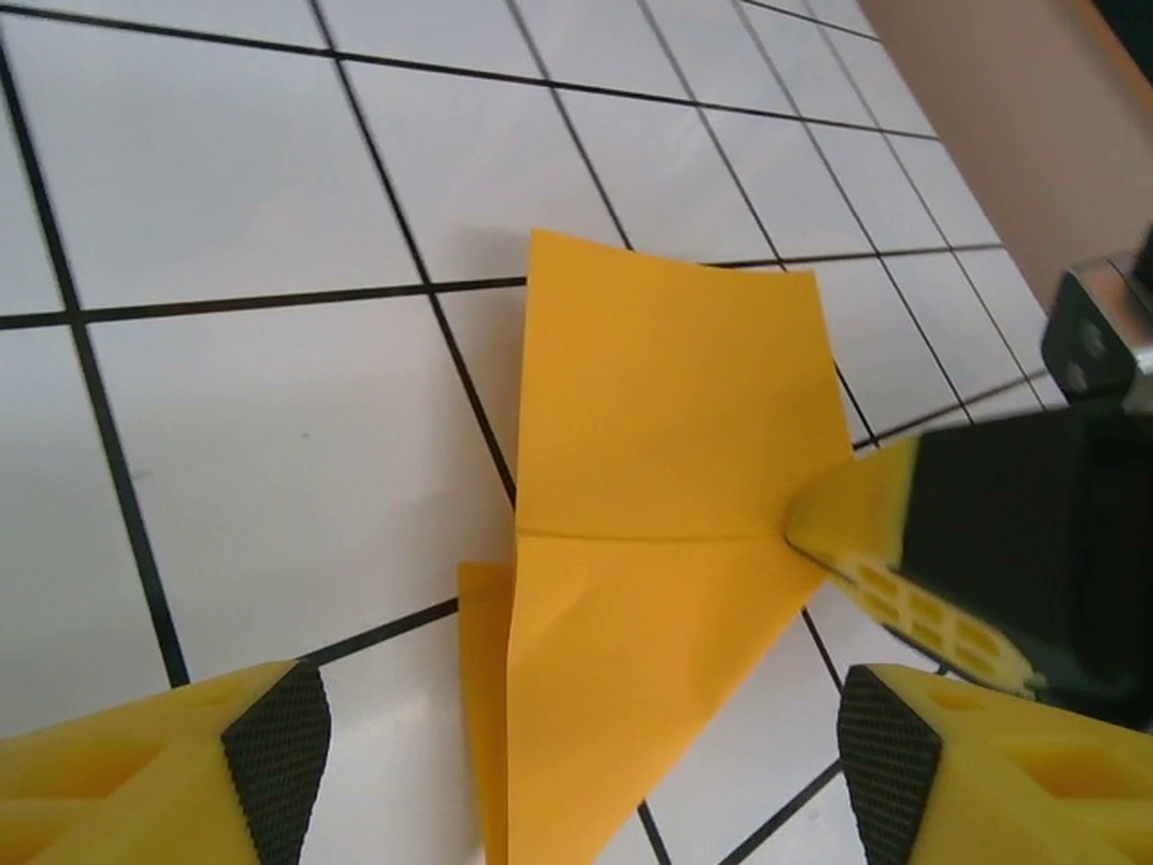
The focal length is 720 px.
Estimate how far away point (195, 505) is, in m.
0.173
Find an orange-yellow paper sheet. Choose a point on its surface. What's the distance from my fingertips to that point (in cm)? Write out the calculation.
Where the fingertips would meet: pixel (583, 696), depth ≈ 9.4 cm
Orange-yellow paper sheet: pixel (681, 413), depth ≈ 21.9 cm
Ahead = object depth - fingertip depth = 21.9 - 9.4 = 12.5 cm
Right of the fingertips ≈ 3.2 cm
Down from the fingertips ≈ -4.1 cm
Straight-line distance = sqrt(ahead^2 + right^2 + down^2) = sqrt(12.5^2 + 3.2^2 + (-4.1)^2) = 13.5 cm
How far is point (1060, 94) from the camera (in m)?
0.560
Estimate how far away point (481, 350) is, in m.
0.238
